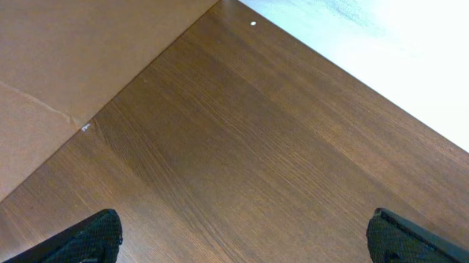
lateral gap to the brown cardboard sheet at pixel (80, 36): 26.1 centimeters left
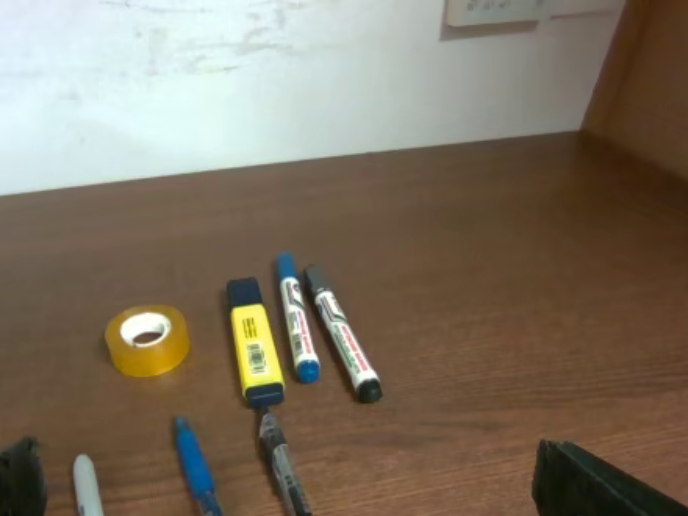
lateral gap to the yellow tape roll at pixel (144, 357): 9.8 centimeters left
